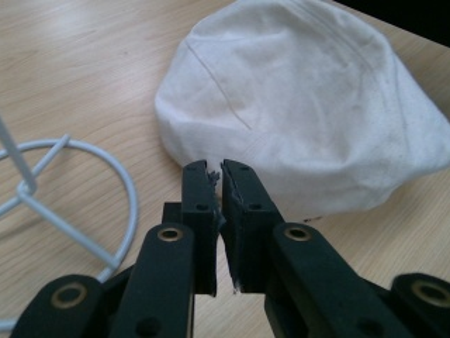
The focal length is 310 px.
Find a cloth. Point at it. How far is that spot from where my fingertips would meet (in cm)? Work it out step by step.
Where the fingertips would meet: at (210, 186), depth ≈ 11.2 cm
Cloth: at (291, 96), depth ≈ 24.3 cm
Ahead = object depth - fingertip depth = 24.3 - 11.2 = 13.1 cm
Right of the fingertips ≈ 7.8 cm
Down from the fingertips ≈ -6.4 cm
Straight-line distance = √(ahead² + right² + down²) = √(13.1² + 7.8² + (-6.4)²) = 16.5 cm
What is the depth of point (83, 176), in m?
0.223
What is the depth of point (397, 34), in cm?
37.5
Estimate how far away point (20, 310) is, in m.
0.165
